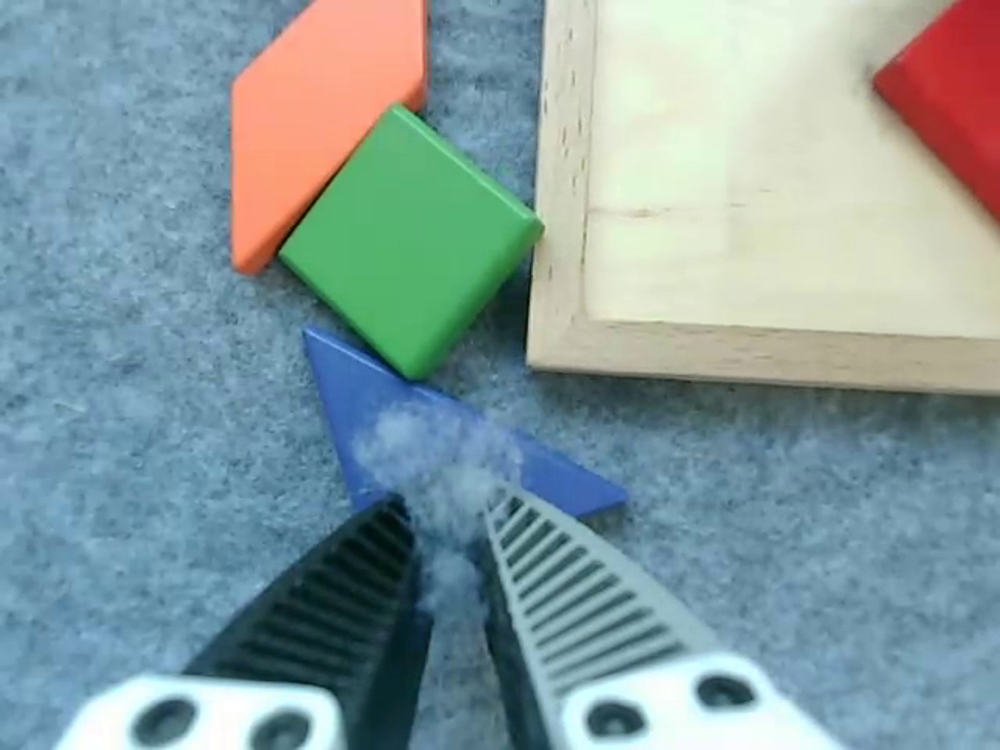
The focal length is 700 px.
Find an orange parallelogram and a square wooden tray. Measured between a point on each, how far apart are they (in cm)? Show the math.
Orange parallelogram: pixel (321, 117), depth ~ 12.6 cm
Square wooden tray: pixel (563, 235), depth ~ 12.8 cm
Offset across the image ~ 4.8 cm
Depth offset = 12.8 - 12.6 = 0.2 cm
Distance = sqrt(offset across the image**2 + depth offset**2) = sqrt(4.8**2 + 0.2**2) = 4.8 cm
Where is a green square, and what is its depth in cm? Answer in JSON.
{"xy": [410, 235], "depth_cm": 11.9}
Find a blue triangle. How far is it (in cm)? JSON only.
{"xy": [455, 446], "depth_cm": 12.0}
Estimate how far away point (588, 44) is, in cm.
12.9
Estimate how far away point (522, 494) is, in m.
0.112
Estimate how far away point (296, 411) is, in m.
0.132
